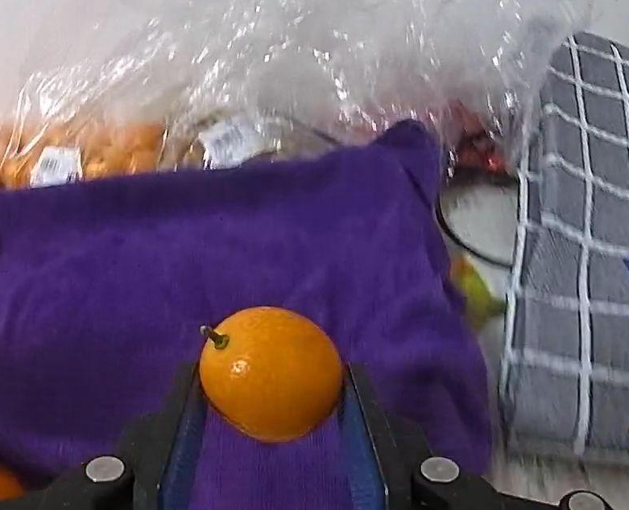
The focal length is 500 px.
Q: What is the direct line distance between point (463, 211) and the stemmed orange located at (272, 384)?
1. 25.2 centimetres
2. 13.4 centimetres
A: 1.
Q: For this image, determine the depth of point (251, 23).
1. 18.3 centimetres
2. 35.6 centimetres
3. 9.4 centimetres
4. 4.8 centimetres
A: 2.
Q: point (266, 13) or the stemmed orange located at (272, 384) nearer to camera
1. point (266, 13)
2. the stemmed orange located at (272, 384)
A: 2.
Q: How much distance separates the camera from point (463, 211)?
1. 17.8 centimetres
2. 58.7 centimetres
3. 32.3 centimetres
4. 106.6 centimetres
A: 3.
